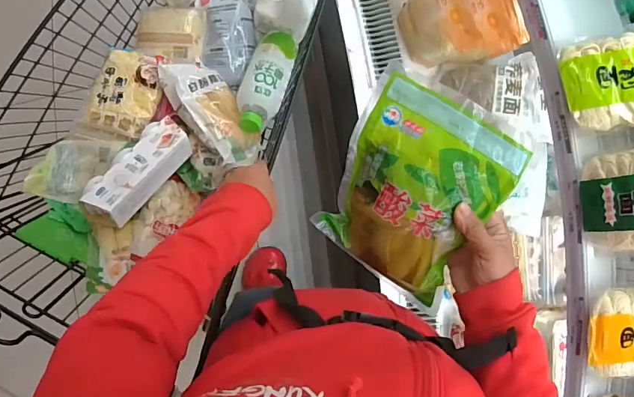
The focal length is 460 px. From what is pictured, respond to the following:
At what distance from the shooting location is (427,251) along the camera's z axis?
0.469m

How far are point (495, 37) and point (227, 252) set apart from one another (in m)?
0.667

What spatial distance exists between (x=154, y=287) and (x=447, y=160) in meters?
0.305

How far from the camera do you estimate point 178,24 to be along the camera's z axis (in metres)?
0.856

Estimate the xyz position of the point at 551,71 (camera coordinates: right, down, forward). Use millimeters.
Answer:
(389, -205, 667)

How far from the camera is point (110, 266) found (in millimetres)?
665

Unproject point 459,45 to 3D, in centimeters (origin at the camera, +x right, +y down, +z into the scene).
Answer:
(28.4, -29.4, 83.6)

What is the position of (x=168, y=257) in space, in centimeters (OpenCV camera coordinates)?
(-14.9, 6.0, 44.6)

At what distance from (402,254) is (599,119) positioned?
1.312ft

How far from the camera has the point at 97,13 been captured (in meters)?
0.706

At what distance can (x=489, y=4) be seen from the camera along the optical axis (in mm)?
818

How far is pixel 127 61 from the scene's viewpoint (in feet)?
2.607

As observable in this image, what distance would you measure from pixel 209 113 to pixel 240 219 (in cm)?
35.2

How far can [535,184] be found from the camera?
877 mm

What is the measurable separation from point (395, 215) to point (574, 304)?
0.446 meters

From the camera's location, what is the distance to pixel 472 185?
43.6cm

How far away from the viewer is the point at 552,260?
0.857 metres
